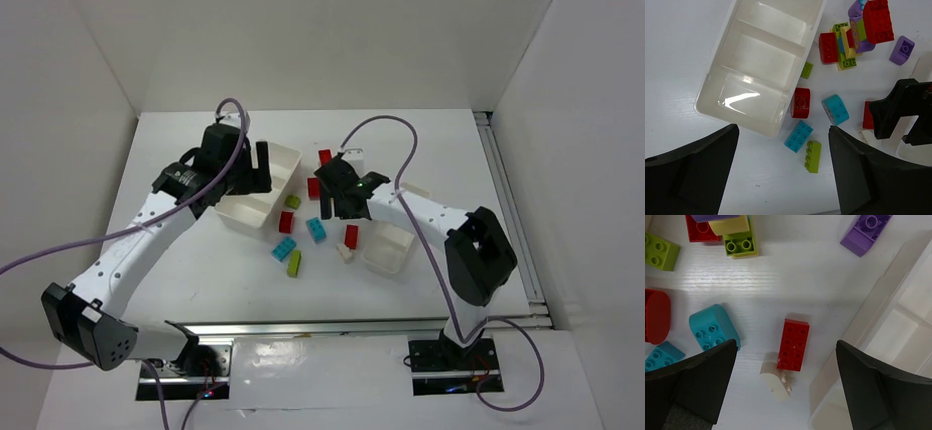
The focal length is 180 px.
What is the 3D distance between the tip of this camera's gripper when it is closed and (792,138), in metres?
0.224

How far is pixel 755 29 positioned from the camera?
12.66 inches

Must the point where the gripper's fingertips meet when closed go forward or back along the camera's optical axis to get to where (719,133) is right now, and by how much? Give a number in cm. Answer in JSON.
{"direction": "back", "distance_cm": 3.1}

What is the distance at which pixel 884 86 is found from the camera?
1.372 ft

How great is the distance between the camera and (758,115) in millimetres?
379

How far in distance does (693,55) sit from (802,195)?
383 mm

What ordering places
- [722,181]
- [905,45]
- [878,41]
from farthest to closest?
[905,45] > [878,41] > [722,181]

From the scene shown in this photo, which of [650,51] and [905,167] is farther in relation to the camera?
[650,51]

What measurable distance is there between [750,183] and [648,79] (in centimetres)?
29.8

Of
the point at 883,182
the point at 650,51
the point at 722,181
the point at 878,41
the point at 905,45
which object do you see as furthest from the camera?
the point at 905,45

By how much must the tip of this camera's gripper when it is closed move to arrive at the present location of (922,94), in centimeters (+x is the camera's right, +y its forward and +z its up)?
(16.6, 5.8, 3.4)

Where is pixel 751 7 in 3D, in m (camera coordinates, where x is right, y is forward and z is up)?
(-0.078, 0.367, 0.213)

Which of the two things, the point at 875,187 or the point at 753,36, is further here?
the point at 753,36

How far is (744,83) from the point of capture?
371mm

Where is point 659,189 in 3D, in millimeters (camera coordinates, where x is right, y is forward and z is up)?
(-45, 61, -28)

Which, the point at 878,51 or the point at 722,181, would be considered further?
the point at 878,51

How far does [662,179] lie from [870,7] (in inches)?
12.17

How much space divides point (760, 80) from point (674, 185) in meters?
0.321

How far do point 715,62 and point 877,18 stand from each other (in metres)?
0.262

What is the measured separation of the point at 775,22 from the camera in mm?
376

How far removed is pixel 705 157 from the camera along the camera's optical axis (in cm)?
9.3

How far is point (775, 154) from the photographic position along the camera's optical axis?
0.387 metres

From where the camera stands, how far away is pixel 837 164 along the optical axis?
0.119 m

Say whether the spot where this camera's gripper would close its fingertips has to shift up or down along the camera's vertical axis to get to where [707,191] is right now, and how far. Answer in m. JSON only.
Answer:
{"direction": "down", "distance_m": 0.028}

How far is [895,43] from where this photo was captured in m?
0.418

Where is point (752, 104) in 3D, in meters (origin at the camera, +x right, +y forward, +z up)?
(-0.076, 0.376, 0.010)

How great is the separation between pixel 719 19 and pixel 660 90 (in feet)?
0.618
